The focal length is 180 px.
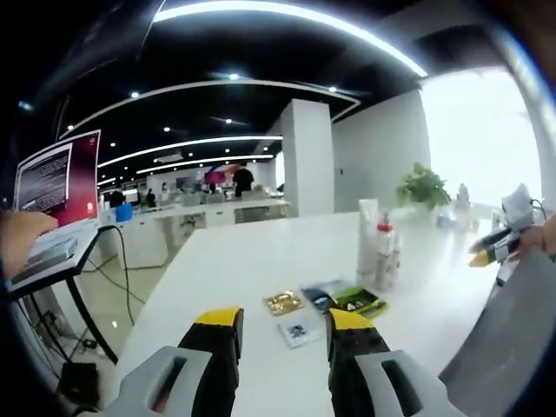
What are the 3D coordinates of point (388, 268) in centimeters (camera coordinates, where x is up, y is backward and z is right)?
(-8.6, -32.2, 20.8)

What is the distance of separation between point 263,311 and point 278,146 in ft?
16.446

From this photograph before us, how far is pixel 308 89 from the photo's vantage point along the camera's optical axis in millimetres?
2231

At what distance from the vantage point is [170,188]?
467.2 centimetres

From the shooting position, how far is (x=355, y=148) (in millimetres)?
3035

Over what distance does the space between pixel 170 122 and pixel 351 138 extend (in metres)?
3.751

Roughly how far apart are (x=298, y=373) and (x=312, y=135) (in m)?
3.036

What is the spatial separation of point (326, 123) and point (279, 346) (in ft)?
10.511

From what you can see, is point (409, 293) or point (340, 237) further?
point (340, 237)

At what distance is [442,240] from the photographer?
0.570 m

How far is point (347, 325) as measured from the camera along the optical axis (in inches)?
3.34

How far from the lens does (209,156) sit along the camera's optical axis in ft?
16.276

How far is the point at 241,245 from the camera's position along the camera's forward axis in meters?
0.716

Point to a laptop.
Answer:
(56,195)

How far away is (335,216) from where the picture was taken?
4.014 ft

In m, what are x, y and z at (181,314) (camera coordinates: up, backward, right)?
(-0.175, -0.289, -0.207)

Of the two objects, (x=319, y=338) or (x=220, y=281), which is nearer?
(x=319, y=338)

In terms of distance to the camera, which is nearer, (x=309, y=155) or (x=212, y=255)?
(x=212, y=255)
